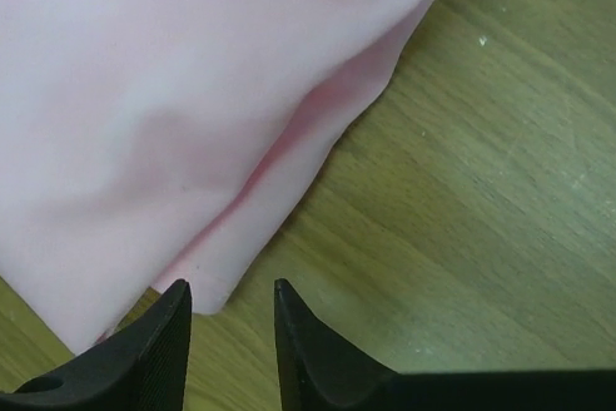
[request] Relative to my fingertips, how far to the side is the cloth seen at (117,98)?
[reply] 1.6in left.
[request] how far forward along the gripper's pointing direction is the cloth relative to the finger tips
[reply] 2.7in.
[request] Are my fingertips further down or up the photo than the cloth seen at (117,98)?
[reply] Down.
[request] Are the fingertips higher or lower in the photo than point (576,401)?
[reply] Higher.
